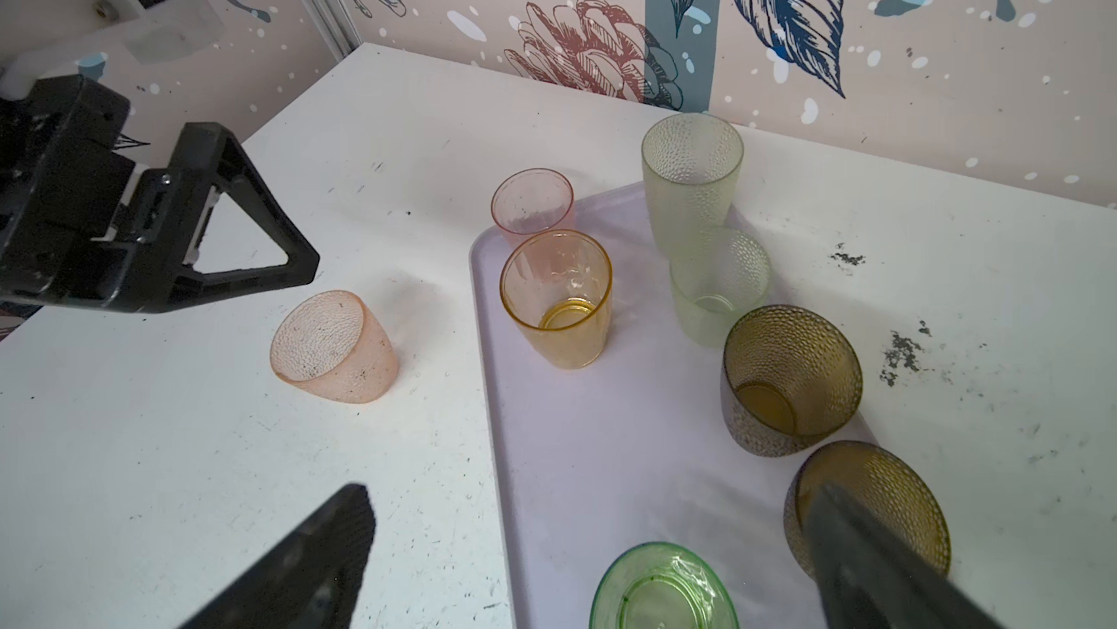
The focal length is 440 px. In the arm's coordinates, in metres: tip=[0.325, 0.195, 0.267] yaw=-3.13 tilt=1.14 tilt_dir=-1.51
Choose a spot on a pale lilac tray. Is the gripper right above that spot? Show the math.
Pale lilac tray: at (624, 466)
Where the gripper would land: (630, 579)
Offset right in the image ≈ -0.002 m
Offset up in the image ≈ 0.069 m
Image right, in the arm's axes = (cos(yaw), sin(yaw)) = (cos(-3.13), sin(-3.13)) = (-1.000, -0.012)
Image up, in the arm's axes = (-sin(yaw), cos(yaw)) = (0.012, -1.000)
Move = offset right × image right + offset up × image up = -0.002 × (-1.000, -0.012) + 0.069 × (0.012, -1.000) = (0.003, -0.069) m
Target = tip + move = (0.325, 0.195) + (0.003, -0.069) = (0.328, 0.126) m
Length of the move = √(0.003² + (-0.069)²) = 0.069 m
Lined up (within 0.02 m)? 0.069 ≥ 0.02, so no
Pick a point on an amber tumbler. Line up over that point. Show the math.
Amber tumbler: at (878, 480)
Where the gripper would land: (630, 579)
Offset right in the image ≈ 0.150 m
Offset up in the image ≈ 0.042 m
Image right, in the arm's axes = (cos(yaw), sin(yaw)) = (cos(-3.13), sin(-3.13)) = (-1.000, -0.012)
Image up, in the arm's axes = (-sin(yaw), cos(yaw)) = (0.012, -1.000)
Move = offset right × image right + offset up × image up = 0.150 × (-1.000, -0.012) + 0.042 × (0.012, -1.000) = (-0.149, -0.044) m
Target = tip + move = (0.325, 0.195) + (-0.149, -0.044) = (0.176, 0.151) m
Length of the move = √((-0.149)² + (-0.044)²) = 0.155 m
Lined up to begin with (within 0.02 m)? 0.155 ≥ 0.02, so no
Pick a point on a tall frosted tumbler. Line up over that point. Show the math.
Tall frosted tumbler: at (691, 149)
Where the gripper would land: (630, 579)
Offset right in the image ≈ 0.075 m
Offset up in the image ≈ 0.289 m
Image right, in the arm's axes = (cos(yaw), sin(yaw)) = (cos(-3.13), sin(-3.13)) = (-1.000, -0.012)
Image up, in the arm's axes = (-sin(yaw), cos(yaw)) = (0.012, -1.000)
Move = offset right × image right + offset up × image up = 0.075 × (-1.000, -0.012) + 0.289 × (0.012, -1.000) = (-0.072, -0.290) m
Target = tip + move = (0.325, 0.195) + (-0.072, -0.290) = (0.253, -0.095) m
Length of the move = √((-0.072)² + (-0.290)²) = 0.299 m
Lined up to begin with (within 0.02 m)? 0.299 ≥ 0.02, so no
